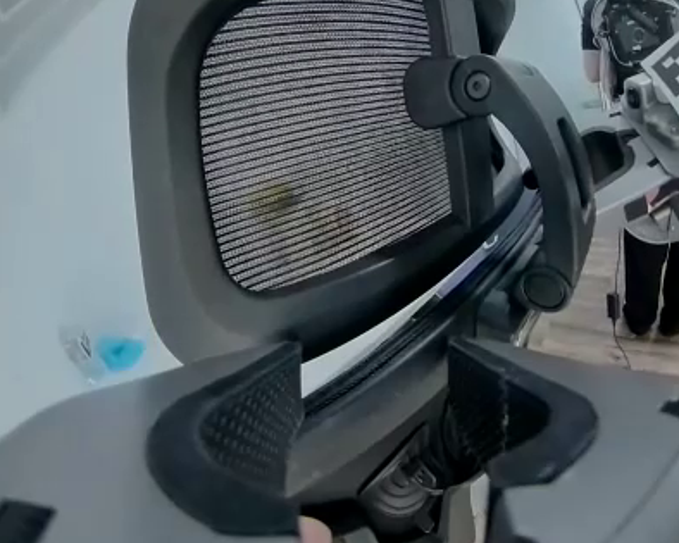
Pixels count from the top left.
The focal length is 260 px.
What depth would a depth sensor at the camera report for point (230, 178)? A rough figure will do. 4 in
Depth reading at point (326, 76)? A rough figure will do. 3 in
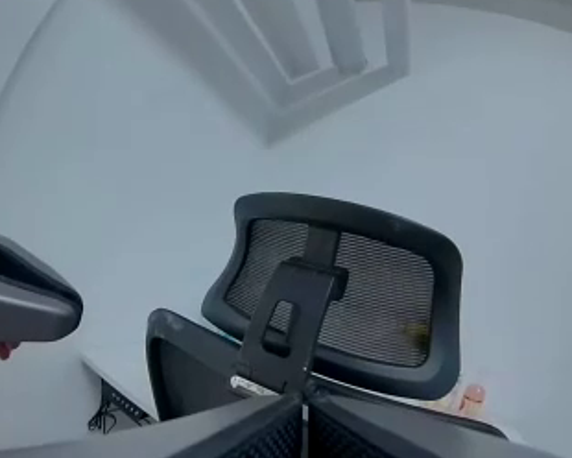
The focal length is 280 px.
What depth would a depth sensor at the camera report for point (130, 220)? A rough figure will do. 28 in
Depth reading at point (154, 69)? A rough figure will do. 27 in
